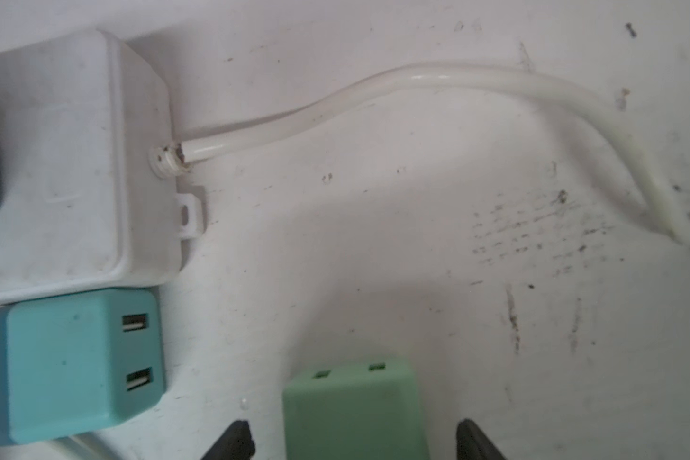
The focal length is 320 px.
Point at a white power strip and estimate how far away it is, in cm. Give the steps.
Pixel: (91, 224)
Edge pixels: (15, 50), (55, 294)
Apparent size = √((55 - 15)² + (294 - 50)²) = 247 px
Physical size ≈ 7.7 cm
Depth = focal length · physical size / apparent size = 320 · 7.7 / 247 = 10.0 cm
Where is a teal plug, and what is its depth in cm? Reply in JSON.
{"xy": [68, 354], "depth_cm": 9.8}
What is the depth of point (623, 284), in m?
0.11
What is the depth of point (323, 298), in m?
0.12
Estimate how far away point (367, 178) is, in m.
0.12
